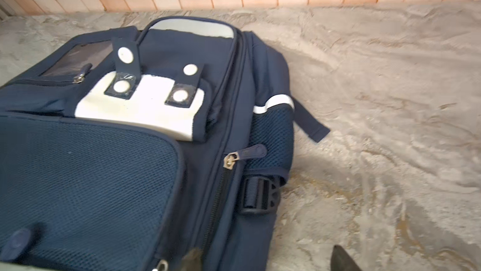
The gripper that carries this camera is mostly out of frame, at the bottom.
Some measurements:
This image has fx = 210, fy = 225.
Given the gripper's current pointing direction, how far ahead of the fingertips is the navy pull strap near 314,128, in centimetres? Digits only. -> 19.3
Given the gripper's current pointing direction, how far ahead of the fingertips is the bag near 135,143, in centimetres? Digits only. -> 9.2
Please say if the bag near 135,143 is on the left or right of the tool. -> left
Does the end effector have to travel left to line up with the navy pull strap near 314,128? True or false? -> false
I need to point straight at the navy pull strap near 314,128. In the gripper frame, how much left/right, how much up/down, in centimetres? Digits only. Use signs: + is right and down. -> [6.8, 3.0]
